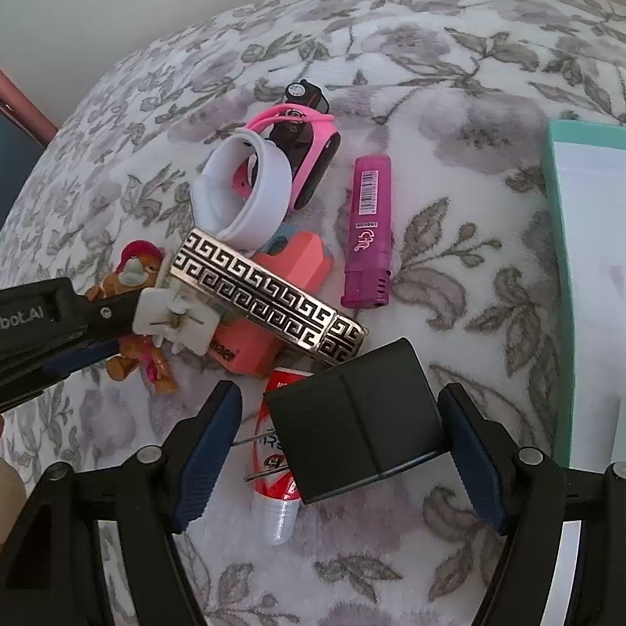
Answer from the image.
Which way does the black plug adapter near (x=358, y=420) need to move relative to the camera to reach the black toy car near (x=307, y=94), farther or closer?
Answer: farther
For the red-white tube near (x=286, y=488) to reach the black toy car near (x=307, y=94), which vertical direction in the image does it need to move?
Answer: up
left or right: which way does the magenta highlighter near (x=369, y=230) go to reach the gold patterned bar near (x=268, y=296)?
Answer: left
which direction in depth does the black plug adapter near (x=358, y=420) travel to get to the magenta highlighter near (x=369, y=230): farther from the camera or closer to it?
Answer: farther
Answer down or up: on screen, which way is the black plug adapter near (x=358, y=420) from the magenta highlighter near (x=369, y=230)?
Answer: down
